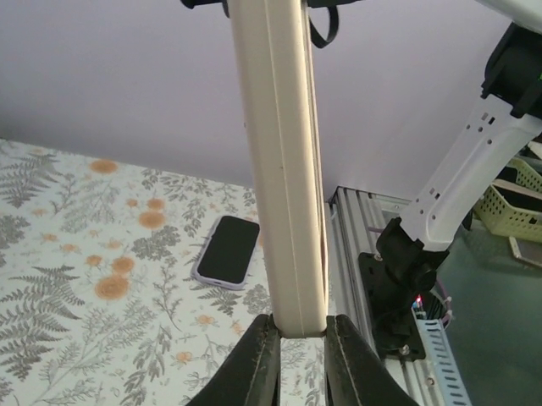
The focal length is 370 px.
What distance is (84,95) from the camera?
715 millimetres

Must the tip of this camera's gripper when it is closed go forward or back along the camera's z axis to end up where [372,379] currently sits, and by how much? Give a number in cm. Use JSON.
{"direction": "back", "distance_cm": 3.6}

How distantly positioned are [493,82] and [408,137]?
38.1 centimetres

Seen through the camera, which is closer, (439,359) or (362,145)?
(439,359)

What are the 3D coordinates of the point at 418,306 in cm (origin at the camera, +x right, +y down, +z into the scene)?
(24.0, 16.8, 57.8)

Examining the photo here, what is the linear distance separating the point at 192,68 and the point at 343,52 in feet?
0.91

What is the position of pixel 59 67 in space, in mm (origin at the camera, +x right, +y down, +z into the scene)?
(-381, -247, 686)

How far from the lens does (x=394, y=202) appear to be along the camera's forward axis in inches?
32.30

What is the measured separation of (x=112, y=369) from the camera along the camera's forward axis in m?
0.42

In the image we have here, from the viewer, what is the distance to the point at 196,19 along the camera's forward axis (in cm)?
63.1

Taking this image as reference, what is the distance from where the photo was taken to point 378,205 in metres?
0.80

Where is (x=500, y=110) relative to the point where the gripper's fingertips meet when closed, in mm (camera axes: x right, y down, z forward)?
(235, -133, 276)

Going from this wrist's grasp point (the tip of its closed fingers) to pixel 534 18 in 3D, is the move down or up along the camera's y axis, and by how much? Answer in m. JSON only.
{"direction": "up", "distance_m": 0.190}

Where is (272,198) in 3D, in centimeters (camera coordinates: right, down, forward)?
(0.0, -0.1, 7.7)

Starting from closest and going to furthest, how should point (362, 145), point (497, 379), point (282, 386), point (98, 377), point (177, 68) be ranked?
1. point (98, 377)
2. point (282, 386)
3. point (497, 379)
4. point (177, 68)
5. point (362, 145)

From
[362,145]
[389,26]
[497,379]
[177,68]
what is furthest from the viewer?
[362,145]

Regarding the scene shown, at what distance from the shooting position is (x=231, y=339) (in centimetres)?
47.5

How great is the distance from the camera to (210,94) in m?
0.71

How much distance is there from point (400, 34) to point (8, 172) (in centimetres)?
71.3

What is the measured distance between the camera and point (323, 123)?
73.7 centimetres

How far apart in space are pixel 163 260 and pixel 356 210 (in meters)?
0.41

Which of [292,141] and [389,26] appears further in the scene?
[389,26]

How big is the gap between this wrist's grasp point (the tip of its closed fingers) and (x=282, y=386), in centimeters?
39.0

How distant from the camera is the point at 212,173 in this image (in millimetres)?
808

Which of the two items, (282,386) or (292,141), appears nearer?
(292,141)

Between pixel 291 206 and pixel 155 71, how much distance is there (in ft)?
2.26

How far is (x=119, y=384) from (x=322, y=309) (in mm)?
405
